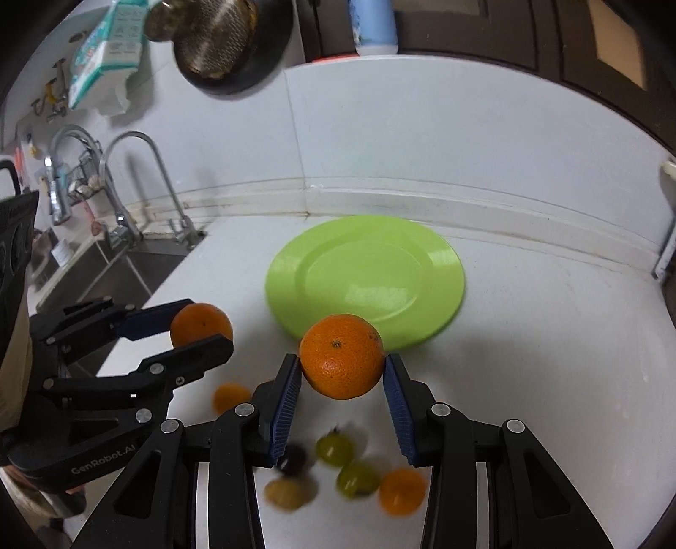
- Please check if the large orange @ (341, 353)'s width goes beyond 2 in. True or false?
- false
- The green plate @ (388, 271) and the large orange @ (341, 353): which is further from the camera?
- the green plate
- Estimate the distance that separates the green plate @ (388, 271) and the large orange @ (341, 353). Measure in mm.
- roughly 201 mm
